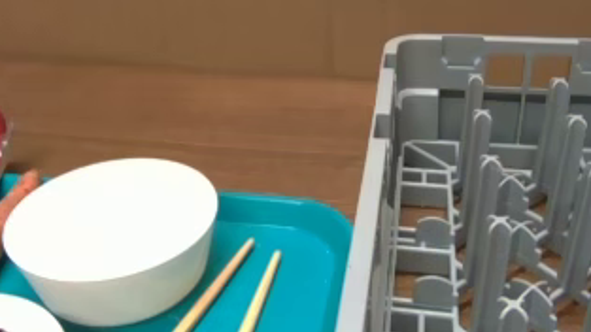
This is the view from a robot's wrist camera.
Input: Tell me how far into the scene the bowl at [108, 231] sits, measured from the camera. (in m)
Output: roughly 0.386 m
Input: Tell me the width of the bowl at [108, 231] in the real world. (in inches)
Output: roughly 4.3 in
